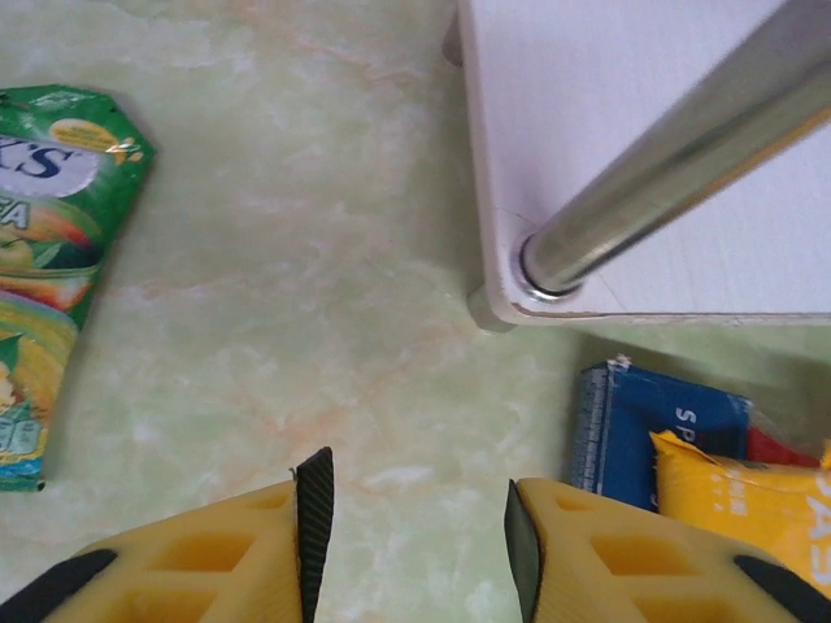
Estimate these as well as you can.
<question>quick one: does the dark-blue box located at (627, 401) move right or left to get to the yellow bag located at (771, 506)?
[A] left [B] right</question>
<answer>[B]</answer>
<question>Tell me whether the yellow bag located at (771, 506) needs to go down or up in the image to reach the dark-blue box located at (627, 401).
[A] up [B] down</question>
<answer>[A]</answer>
